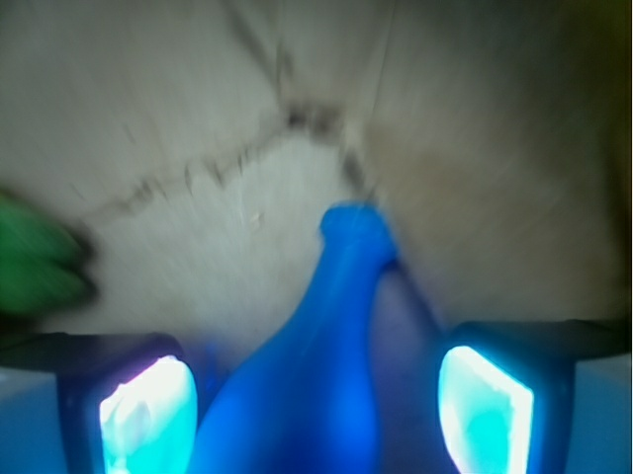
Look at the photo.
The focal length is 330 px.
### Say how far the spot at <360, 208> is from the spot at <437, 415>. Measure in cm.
It's about 5.2 cm.

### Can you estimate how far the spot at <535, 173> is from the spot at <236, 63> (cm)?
Around 7.9 cm, point to point.

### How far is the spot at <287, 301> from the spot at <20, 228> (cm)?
Approximately 5.7 cm.

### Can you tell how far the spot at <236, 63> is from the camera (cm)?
About 8.0 cm from the camera.

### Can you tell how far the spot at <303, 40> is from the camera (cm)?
Roughly 7.7 cm.

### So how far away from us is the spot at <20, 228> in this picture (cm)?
6.1 cm.

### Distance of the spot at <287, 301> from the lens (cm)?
Roughly 7.6 cm from the viewpoint.

